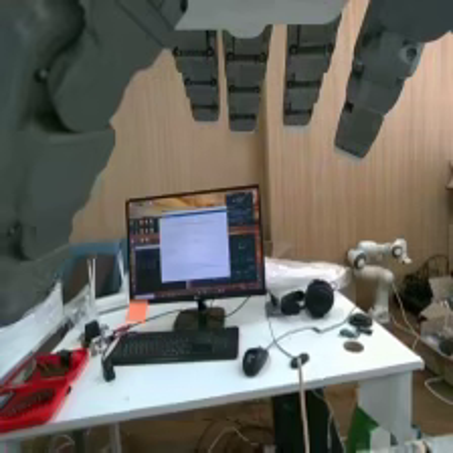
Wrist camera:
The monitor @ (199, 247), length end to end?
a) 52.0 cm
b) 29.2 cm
a) 52.0 cm

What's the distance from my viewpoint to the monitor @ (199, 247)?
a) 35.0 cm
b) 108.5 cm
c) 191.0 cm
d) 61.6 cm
b) 108.5 cm

